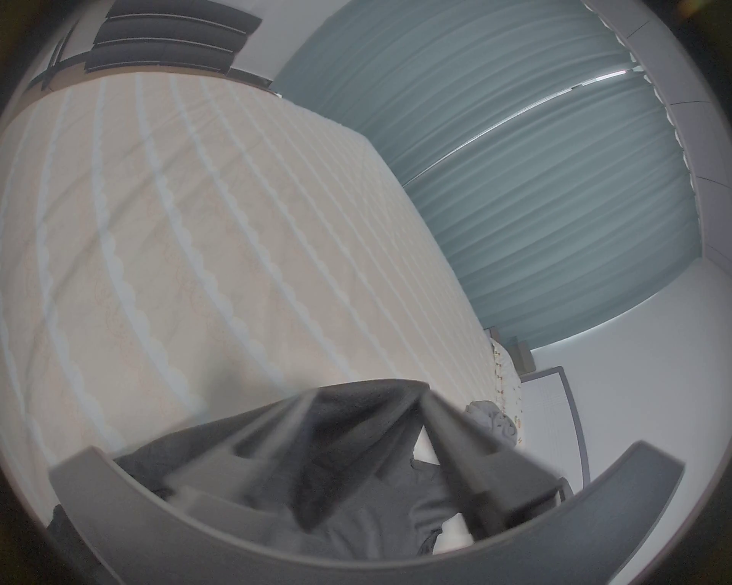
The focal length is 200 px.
From where this photo was taken, how far away is point [235, 253] (mm)?
197mm
please estimate depth for point [483, 307]
Measure in mm.
1417mm
Of point [497, 195] and point [327, 346], which is a longer way from the camera?
point [497, 195]
Is point [467, 272] farther from the camera than point [343, 249], or is it the other way around?
point [467, 272]
From where this photo was taken, how far away is point [300, 344] (mm)?
217mm
